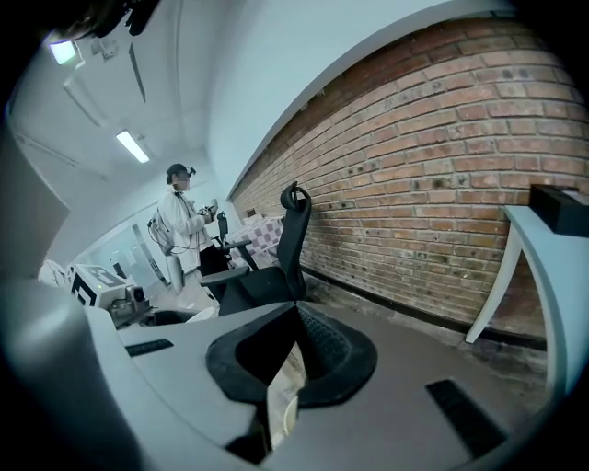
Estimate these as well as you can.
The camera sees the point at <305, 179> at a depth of 3.3 ft.
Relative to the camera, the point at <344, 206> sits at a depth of 2.7 ft.
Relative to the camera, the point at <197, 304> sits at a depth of 5.7 ft.
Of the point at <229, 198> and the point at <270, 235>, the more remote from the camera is the point at <229, 198>.
